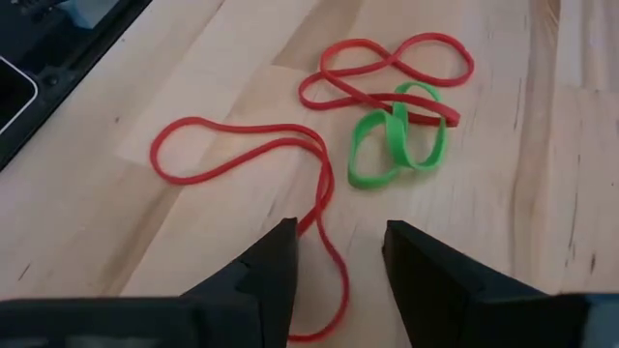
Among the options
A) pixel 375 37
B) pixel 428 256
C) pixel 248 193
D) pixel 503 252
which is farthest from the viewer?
pixel 375 37

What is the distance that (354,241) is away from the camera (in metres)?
0.110

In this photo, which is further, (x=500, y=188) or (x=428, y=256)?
(x=500, y=188)

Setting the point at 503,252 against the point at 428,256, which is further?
the point at 503,252

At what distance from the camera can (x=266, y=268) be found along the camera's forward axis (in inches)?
2.72

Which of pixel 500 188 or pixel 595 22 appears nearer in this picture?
pixel 500 188

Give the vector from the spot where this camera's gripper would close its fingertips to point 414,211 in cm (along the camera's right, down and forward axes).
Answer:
(2.5, -0.5, 0.3)

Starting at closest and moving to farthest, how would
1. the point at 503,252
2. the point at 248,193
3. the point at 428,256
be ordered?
the point at 428,256
the point at 503,252
the point at 248,193

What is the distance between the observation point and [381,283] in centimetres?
10.3

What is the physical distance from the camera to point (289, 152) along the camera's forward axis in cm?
13.1

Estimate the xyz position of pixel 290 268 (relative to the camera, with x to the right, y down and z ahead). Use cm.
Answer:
(-0.7, 2.6, 8.6)

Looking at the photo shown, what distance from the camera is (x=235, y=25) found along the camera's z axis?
6.88 inches

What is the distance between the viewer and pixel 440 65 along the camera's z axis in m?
0.142

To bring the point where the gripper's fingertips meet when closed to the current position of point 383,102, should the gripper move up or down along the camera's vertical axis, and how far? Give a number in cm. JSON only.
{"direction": "up", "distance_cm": 4.9}

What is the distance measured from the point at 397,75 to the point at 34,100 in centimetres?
17.5

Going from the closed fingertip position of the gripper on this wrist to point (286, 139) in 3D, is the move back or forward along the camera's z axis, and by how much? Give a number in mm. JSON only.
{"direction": "forward", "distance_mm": 24}

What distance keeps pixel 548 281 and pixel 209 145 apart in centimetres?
13.5

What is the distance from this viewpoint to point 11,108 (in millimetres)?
144

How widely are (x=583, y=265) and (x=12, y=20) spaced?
24.9cm

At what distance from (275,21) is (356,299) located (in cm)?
14.7

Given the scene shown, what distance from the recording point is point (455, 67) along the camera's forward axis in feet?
0.461

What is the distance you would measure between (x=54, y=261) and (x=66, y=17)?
136 millimetres

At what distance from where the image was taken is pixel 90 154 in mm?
145

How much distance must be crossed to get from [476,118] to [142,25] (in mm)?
191

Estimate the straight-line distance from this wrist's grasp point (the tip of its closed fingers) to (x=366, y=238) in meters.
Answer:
0.008

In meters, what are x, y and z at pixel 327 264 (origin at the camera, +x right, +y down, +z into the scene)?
(0.004, 0.031, 0.108)

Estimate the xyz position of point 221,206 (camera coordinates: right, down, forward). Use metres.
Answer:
(-0.037, 0.012, 0.123)
